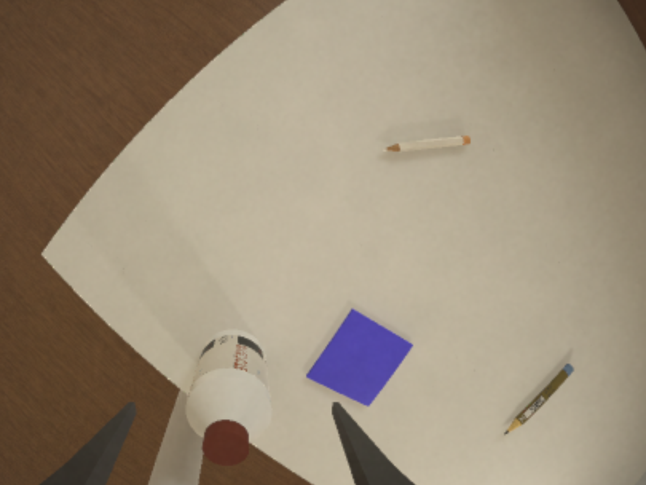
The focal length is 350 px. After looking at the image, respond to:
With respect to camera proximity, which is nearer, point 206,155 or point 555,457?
point 206,155

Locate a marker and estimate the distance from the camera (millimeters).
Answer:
(541,398), 405 millimeters

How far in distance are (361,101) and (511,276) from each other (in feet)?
0.85

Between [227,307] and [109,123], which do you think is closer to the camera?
[227,307]

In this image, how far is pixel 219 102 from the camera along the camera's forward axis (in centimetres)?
28.9

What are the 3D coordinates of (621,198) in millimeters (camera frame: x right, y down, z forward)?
(483, -74, 418)

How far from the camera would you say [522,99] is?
35.6 cm

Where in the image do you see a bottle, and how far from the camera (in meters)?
[230,396], 0.211 meters

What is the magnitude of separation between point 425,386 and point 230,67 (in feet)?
1.28

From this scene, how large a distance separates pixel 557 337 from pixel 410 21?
441 millimetres

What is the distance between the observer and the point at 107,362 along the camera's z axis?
92.4cm

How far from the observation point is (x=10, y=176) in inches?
30.90

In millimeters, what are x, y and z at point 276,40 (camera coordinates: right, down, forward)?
(-37, -192, 292)

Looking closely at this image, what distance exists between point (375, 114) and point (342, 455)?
37.3 centimetres

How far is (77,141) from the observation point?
83.3 cm

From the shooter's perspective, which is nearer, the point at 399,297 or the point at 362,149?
the point at 362,149

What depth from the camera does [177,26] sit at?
0.86 meters

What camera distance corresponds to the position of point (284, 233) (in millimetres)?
314

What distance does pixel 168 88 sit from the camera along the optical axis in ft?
2.88

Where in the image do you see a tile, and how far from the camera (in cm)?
[359,359], 34.0 cm

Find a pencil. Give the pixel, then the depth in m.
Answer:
(429, 144), 0.326 m
